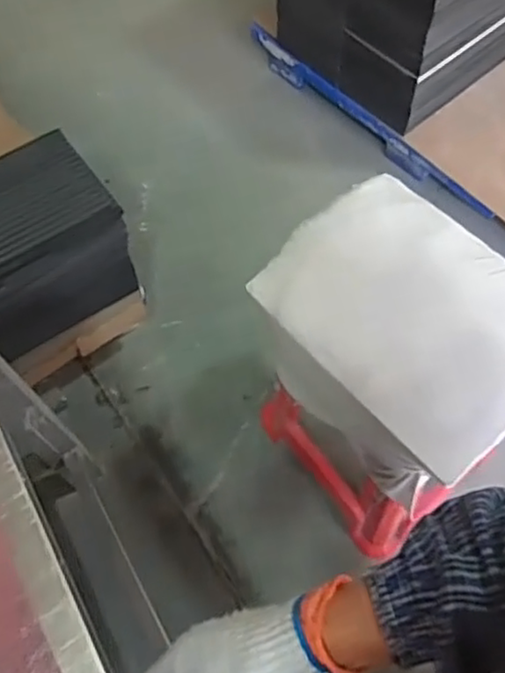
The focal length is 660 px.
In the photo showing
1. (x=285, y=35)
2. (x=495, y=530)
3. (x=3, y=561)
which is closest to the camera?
(x=495, y=530)

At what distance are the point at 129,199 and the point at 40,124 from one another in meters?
0.428

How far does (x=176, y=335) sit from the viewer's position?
157.6cm

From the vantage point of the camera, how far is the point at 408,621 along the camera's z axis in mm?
396

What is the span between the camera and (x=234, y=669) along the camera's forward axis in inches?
16.75

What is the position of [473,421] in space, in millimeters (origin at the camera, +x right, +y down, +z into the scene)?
(293, 106, 891)

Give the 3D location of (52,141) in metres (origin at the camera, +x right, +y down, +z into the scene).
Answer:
(-0.385, -0.377, 1.235)

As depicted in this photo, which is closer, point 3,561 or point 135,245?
point 3,561

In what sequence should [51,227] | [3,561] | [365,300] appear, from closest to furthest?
[3,561] < [365,300] < [51,227]

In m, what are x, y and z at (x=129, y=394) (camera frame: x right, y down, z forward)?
(-0.277, 0.122, 1.547)

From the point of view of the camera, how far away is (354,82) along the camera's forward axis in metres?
1.638

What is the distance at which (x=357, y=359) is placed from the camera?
92.0 centimetres

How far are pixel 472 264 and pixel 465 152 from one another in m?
0.796

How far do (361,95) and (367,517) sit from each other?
1.035 metres

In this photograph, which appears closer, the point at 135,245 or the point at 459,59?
the point at 459,59

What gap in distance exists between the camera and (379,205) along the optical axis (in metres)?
0.989

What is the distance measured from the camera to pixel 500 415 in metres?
0.890

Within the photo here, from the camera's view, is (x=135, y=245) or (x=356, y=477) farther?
(x=135, y=245)

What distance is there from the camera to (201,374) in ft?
5.085

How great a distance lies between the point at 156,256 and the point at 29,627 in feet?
3.688

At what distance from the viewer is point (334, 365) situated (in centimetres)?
93.1

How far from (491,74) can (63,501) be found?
56.43 inches

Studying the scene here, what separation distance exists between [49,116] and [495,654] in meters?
1.893
